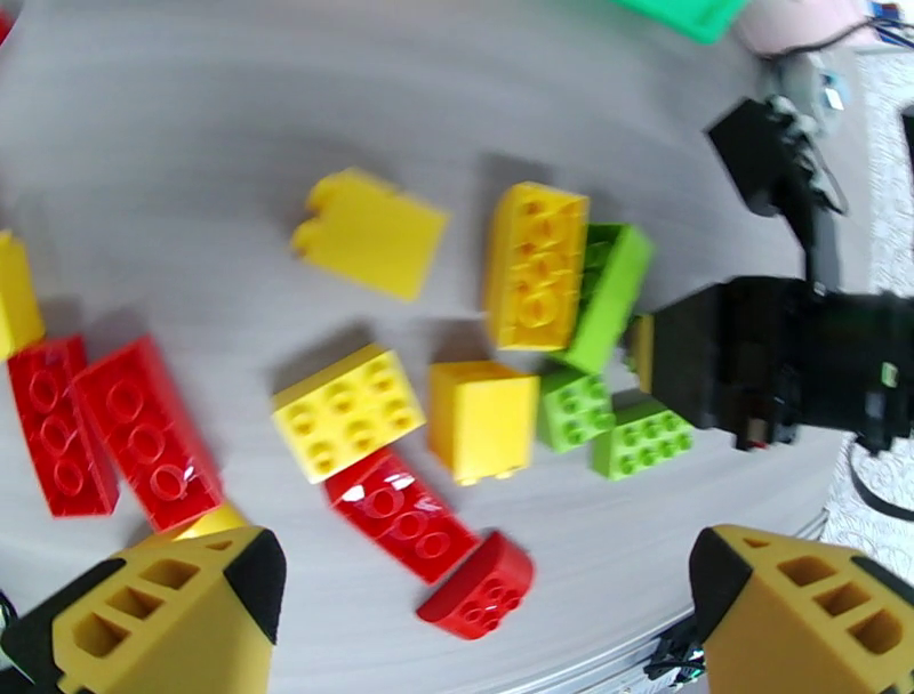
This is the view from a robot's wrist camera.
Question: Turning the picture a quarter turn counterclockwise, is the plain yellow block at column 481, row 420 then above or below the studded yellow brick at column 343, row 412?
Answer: Above.

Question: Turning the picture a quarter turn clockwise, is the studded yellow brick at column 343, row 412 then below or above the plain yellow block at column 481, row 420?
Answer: Above.

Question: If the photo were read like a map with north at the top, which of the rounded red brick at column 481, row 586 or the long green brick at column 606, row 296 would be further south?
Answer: The rounded red brick.

